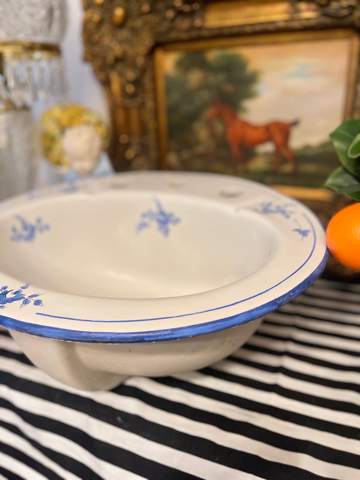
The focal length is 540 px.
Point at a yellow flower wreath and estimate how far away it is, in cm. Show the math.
Pixel: (61, 124)
Endpoints: (42, 145), (93, 111)
Size in pixels = √((93 - 42)² + (145 - 111)²) = 61 px
Physical size ≈ 10.9 cm
Depth = focal length × physical size / size in pixels = 540 × 10.9 / 61 = 96.5 cm
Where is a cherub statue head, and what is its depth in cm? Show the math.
Pixel: (73, 138)
Endpoints: (54, 106), (92, 170)
Size in pixels = √((92 - 54)² + (170 - 106)²) = 74 px
Physical size ≈ 13.1 cm
Depth = focal length × physical size / size in pixels = 540 × 13.1 / 74 = 95.6 cm
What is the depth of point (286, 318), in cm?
83.8
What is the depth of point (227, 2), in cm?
89.8
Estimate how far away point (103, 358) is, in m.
0.614
